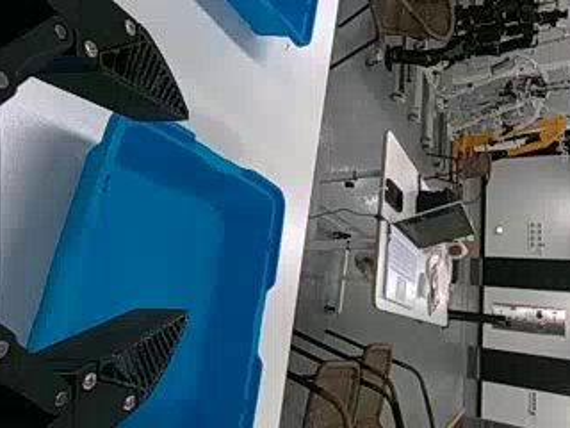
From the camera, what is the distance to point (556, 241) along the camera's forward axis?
20.986 feet

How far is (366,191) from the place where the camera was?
114.58 inches

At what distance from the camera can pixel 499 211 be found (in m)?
6.94

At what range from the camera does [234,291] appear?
18.57 inches

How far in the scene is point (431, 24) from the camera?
208.5 cm

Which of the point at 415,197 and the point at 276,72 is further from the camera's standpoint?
the point at 415,197

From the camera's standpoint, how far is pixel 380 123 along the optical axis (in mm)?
3227

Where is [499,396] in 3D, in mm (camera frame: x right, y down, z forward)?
(3840, 3275, 6531)

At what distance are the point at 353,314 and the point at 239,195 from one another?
2404mm

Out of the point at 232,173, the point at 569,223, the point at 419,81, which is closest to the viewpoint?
the point at 232,173

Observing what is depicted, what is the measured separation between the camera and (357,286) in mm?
2763

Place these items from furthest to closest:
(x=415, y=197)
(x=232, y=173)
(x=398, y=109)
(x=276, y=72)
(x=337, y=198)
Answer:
(x=398, y=109), (x=337, y=198), (x=415, y=197), (x=276, y=72), (x=232, y=173)

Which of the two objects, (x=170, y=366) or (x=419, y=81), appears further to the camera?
(x=419, y=81)

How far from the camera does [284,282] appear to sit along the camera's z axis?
0.62 meters

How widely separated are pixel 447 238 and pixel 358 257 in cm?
39.5

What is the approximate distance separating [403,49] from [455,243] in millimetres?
2030

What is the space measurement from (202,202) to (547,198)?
306.48 inches

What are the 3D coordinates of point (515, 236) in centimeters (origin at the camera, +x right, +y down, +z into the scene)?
(427.2, 41.5, 674.5)

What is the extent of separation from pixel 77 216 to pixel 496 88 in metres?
5.48

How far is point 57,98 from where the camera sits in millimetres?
345

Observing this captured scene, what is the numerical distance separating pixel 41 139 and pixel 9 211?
0.207 feet

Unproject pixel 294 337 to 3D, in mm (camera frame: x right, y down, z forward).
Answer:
(59, 666, 2084)

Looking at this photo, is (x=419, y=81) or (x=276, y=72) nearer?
(x=276, y=72)
